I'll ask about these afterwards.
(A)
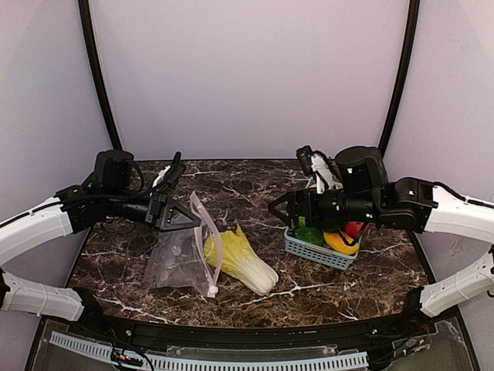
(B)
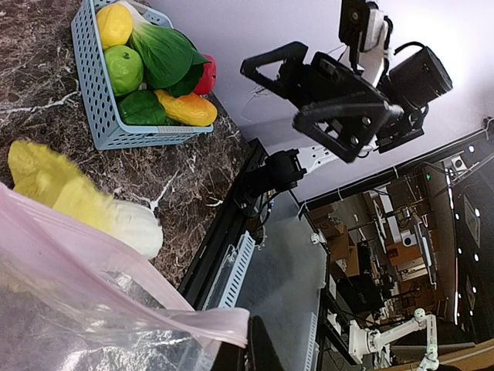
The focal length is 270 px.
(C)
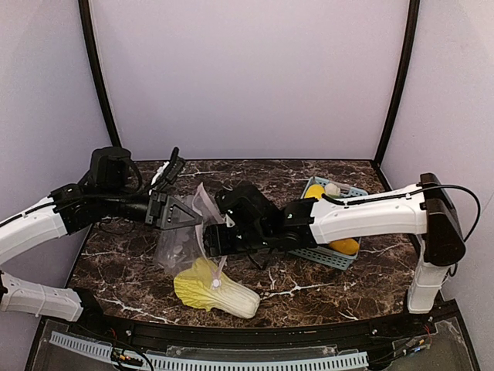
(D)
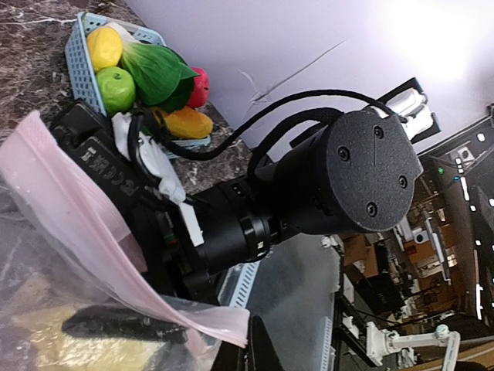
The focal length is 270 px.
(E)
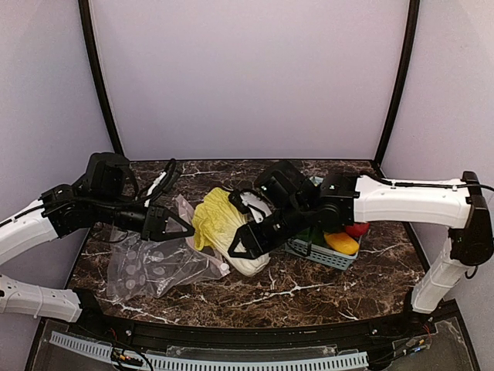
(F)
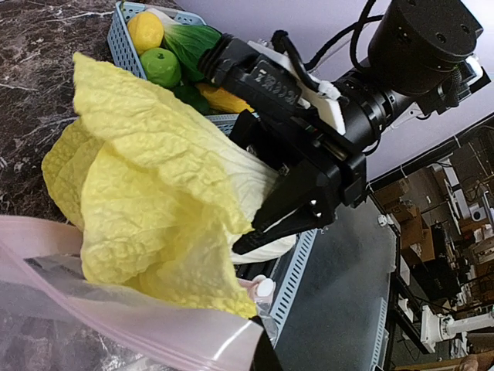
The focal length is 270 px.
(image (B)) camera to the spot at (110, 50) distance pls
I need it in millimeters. 312 millimeters from the camera.
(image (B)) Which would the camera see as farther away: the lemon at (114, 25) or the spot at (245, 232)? The farther one is the spot at (245, 232).
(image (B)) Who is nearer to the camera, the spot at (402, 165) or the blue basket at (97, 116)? The blue basket at (97, 116), by the look of it.
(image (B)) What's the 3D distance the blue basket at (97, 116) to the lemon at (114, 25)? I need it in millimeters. The distance is about 141 millimeters.
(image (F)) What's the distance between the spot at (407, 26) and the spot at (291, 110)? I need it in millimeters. It's about 81 millimeters.
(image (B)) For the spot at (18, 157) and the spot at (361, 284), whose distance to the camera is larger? The spot at (361, 284) is farther.
